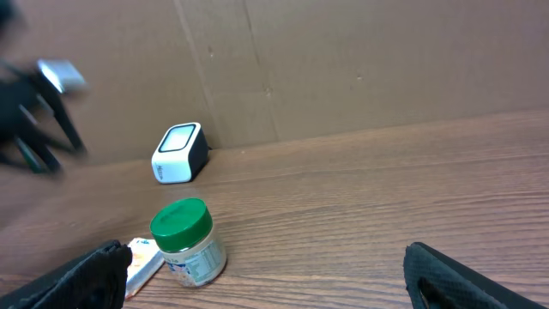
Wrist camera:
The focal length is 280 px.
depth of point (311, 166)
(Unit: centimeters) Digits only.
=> 51.9
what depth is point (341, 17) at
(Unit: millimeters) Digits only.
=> 516
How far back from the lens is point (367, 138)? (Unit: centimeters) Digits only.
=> 56.3
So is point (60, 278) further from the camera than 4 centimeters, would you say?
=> yes
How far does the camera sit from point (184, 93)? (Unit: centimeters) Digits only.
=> 65.8
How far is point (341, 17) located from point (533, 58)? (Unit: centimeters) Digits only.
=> 34.2
